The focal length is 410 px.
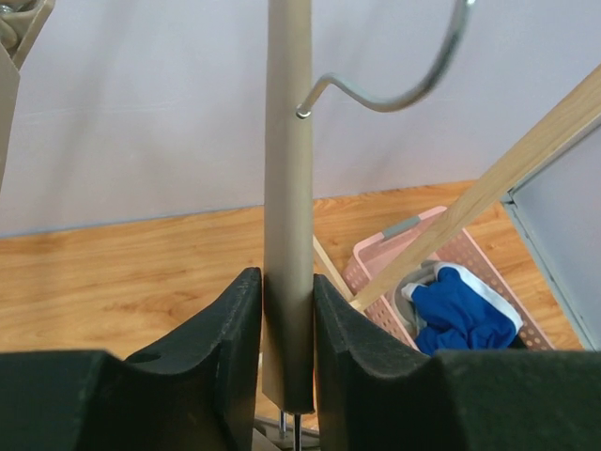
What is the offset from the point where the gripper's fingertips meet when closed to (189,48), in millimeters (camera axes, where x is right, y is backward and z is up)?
(-100, -234, 189)

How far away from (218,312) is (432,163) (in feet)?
2.326

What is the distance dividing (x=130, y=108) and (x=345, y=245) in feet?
1.342

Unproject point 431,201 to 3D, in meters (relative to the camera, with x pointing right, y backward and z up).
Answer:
(0.255, -0.802, 0.046)

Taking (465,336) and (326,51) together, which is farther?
(465,336)

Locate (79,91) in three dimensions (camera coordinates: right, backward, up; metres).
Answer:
(-0.216, -0.385, 0.131)

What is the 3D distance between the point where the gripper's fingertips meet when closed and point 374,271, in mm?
550

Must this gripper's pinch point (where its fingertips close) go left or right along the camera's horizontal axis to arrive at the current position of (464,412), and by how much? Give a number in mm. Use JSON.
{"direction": "right", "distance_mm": 20}

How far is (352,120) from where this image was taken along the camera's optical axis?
560mm

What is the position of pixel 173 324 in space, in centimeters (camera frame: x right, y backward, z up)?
(-17.9, -55.9, -13.9)

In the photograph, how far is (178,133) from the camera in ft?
1.573

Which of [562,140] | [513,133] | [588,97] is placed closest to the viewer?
[588,97]

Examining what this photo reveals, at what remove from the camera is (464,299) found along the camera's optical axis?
0.596 m

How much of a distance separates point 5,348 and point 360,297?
1.549 feet

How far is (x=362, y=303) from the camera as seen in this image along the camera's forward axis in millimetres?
595

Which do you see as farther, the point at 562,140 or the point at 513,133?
the point at 513,133

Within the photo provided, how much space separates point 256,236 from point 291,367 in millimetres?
546

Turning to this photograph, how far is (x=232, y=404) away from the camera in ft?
0.282

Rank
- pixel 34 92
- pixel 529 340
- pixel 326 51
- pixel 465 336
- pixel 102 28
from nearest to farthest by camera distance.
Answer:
1. pixel 102 28
2. pixel 34 92
3. pixel 326 51
4. pixel 465 336
5. pixel 529 340

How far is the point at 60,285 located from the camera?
542mm

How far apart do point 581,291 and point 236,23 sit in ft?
2.708

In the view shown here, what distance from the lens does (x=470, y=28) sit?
0.474 metres

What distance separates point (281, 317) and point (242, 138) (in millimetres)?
427

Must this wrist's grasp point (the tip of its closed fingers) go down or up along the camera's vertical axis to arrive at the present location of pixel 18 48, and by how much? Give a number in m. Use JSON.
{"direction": "up", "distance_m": 0.081}

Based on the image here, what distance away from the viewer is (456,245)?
695 millimetres

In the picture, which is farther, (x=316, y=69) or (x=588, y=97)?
(x=316, y=69)

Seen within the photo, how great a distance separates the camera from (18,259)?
1.782 ft
